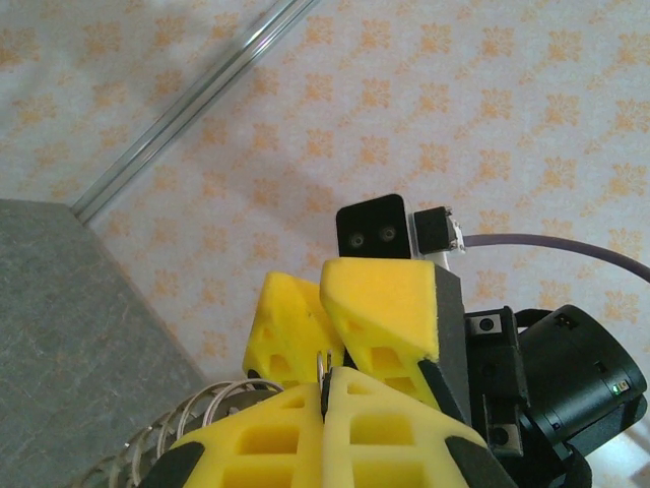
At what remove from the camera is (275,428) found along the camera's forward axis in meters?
0.07

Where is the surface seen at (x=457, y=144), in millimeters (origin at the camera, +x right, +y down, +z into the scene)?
(218, -159, 632)

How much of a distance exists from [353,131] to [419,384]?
58.8cm

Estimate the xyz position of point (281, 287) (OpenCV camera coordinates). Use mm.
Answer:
(-13, 14, 135)

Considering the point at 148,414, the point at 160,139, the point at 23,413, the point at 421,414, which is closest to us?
the point at 421,414

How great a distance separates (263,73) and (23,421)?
58.1cm

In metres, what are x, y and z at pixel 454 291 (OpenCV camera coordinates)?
(0.047, 0.016, 0.140)

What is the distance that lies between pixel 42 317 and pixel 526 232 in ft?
2.26

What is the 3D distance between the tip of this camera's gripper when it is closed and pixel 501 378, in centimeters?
9.4

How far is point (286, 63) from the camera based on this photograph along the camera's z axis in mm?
671

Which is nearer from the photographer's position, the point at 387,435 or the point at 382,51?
the point at 387,435

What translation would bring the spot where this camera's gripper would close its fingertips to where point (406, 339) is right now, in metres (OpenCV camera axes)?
(0.023, -0.009, 0.017)

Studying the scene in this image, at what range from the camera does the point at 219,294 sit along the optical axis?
708 mm

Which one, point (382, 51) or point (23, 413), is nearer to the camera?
point (23, 413)

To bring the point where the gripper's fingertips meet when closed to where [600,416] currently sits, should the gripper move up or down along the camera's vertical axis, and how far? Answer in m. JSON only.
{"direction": "down", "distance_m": 0.051}

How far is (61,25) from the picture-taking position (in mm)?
436

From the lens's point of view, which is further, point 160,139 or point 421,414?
point 160,139

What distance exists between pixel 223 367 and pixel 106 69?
500 mm

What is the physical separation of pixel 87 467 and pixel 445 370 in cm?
45.4

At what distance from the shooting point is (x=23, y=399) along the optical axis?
409mm

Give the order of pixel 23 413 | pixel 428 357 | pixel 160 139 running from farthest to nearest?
1. pixel 160 139
2. pixel 23 413
3. pixel 428 357

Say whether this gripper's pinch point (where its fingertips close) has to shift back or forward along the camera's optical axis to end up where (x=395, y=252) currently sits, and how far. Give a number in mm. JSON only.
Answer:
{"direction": "forward", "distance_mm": 107}

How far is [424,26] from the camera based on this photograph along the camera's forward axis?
2.075 ft

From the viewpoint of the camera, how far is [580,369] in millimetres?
199

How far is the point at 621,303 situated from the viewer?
1.970 feet

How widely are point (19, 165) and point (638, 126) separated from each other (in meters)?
0.89

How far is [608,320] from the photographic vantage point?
1.983 feet
